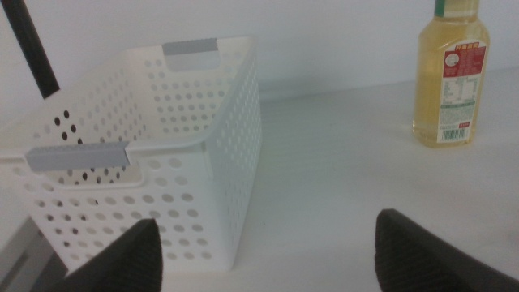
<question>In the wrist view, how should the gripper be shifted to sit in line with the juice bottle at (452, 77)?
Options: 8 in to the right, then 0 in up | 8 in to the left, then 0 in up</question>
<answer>8 in to the right, then 0 in up</answer>
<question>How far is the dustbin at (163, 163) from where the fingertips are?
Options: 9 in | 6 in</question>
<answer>6 in</answer>
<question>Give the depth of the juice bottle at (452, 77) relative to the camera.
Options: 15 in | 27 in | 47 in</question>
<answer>15 in</answer>
